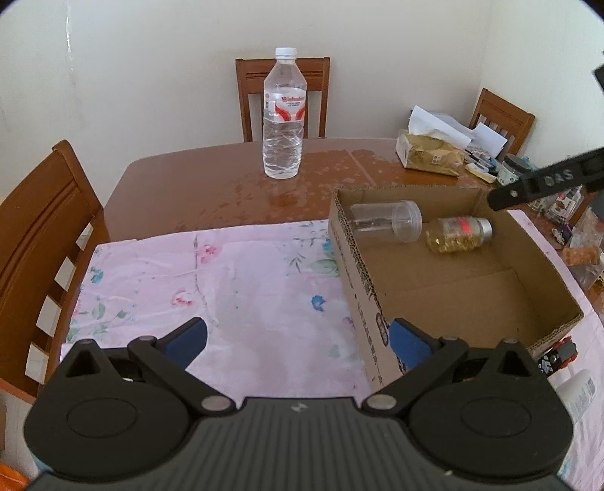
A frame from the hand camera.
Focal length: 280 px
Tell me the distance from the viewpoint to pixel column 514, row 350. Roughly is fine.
I'd estimate 7 centimetres.

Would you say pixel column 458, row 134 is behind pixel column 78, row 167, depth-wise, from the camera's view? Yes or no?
Yes.

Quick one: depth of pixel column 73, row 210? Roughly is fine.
That's 36 centimetres.

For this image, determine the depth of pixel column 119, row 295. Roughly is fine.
The depth is 28 centimetres.

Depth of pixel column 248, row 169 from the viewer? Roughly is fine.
49 centimetres or so.

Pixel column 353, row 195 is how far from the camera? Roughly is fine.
Looks like 32 centimetres.

